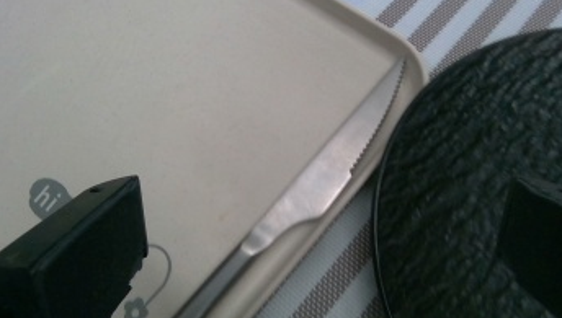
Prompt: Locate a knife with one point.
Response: column 324, row 180

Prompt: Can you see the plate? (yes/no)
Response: Yes

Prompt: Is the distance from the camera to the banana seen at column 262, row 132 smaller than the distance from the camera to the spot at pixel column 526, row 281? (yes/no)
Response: No banana visible

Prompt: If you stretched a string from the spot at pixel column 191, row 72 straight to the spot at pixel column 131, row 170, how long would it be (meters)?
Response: 0.064 m

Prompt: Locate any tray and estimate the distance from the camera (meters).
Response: column 146, row 77, 0.204 m

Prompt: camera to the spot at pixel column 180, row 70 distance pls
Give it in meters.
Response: 0.204 m

